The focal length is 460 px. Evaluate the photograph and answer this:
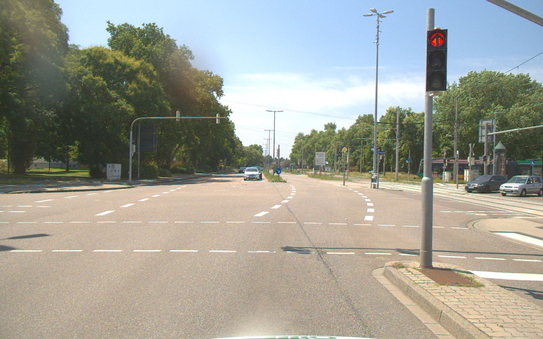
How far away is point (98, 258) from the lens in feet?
24.6

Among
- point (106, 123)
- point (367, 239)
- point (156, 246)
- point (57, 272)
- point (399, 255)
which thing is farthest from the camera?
point (106, 123)

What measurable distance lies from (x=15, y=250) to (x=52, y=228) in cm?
270

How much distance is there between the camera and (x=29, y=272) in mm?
6471

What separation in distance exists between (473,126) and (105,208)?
244 feet

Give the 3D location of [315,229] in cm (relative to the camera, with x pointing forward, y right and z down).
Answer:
(1116, 97, 147)

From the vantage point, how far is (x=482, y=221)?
14859 mm

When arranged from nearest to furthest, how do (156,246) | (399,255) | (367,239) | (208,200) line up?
(399,255) < (156,246) < (367,239) < (208,200)

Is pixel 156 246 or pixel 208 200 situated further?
pixel 208 200

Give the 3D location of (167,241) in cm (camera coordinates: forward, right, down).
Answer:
(922, -218, 144)

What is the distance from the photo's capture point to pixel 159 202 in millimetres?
18907

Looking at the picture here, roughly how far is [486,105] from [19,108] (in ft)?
231

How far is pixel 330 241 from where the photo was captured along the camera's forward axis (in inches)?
368

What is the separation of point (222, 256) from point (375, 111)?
33.0m

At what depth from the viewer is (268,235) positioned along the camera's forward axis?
10132 mm

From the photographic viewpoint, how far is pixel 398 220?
14.1 meters

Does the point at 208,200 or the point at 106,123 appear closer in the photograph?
the point at 208,200

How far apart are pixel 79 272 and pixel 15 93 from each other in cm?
3827

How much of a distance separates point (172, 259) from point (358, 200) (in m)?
16.0

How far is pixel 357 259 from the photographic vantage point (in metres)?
7.73

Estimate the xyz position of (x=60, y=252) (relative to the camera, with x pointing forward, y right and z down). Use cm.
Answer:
(780, -368, 140)

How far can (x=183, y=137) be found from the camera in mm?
70829

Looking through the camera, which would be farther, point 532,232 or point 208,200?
point 208,200
